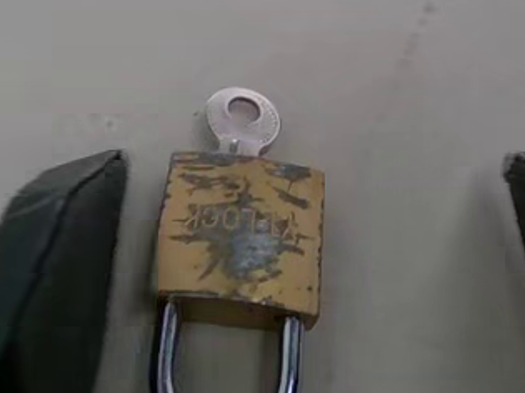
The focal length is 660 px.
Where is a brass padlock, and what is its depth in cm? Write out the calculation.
Position in the image: (240, 230)
Opposite edges: (157, 268), (319, 277)
Size in the image = sqrt((319 - 157)^2 + (277 - 268)^2) = 162 px
Actual size ≈ 2.2 cm
Distance = focal length * actual size / size in the image = 660 * 2.2 / 162 = 9.0 cm
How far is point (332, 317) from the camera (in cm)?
9.5
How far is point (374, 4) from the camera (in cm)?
12.9
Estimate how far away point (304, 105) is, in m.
0.114
